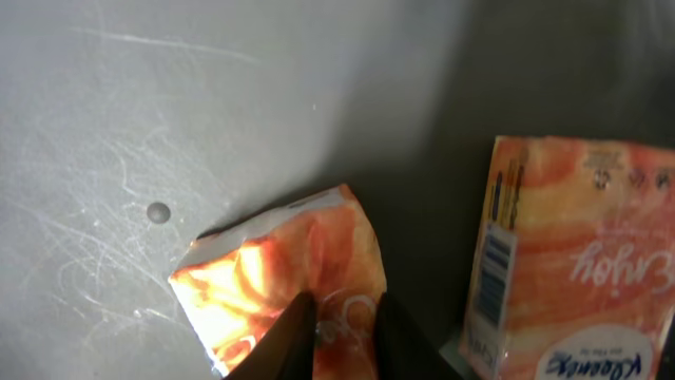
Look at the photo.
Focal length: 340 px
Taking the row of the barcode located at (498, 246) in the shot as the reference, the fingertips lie below it.
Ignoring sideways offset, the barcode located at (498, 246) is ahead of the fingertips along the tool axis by 1.2 cm.
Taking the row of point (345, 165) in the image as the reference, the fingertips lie below it.
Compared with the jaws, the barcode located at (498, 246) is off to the right.
